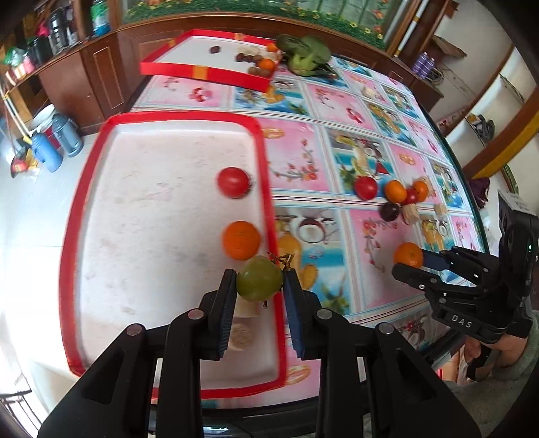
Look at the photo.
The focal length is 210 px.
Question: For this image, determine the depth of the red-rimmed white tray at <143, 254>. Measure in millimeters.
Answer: 173 mm

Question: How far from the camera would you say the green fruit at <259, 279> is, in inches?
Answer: 4.2 in

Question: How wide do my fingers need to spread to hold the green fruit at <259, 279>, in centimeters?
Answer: 2.3 cm

